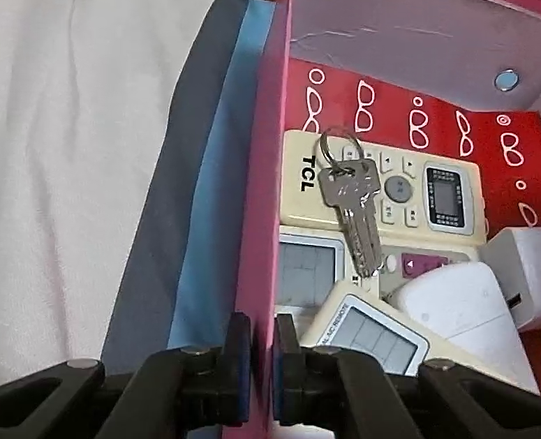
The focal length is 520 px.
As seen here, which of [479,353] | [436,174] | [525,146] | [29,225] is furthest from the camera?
[525,146]

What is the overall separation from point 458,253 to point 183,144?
0.541 ft

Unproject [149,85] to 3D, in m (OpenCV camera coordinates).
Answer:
(-0.077, -0.085, 0.320)

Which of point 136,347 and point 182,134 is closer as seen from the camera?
point 136,347

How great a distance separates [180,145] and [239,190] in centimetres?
4.5

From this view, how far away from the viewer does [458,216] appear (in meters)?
0.27

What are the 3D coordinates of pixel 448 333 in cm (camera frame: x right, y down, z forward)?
(7.9, 5.1, 21.9)

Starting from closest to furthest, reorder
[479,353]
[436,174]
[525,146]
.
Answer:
[479,353] → [436,174] → [525,146]

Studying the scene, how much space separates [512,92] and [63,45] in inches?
12.46

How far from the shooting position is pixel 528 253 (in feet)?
0.76

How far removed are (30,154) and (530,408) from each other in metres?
0.28

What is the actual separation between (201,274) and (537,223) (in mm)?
201

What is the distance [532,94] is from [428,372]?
1.048 feet

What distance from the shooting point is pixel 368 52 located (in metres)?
0.32

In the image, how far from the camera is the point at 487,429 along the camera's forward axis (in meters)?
0.07

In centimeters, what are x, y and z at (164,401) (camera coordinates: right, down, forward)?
(-1.7, 2.9, 7.9)

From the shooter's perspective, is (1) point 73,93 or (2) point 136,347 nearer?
(2) point 136,347

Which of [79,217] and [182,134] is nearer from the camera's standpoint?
[79,217]

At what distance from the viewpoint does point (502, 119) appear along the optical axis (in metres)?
0.33

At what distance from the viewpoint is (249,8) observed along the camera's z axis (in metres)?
0.38

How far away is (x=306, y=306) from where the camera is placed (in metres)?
0.24

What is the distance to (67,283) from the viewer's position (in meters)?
0.24

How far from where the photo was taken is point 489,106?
35.0 centimetres
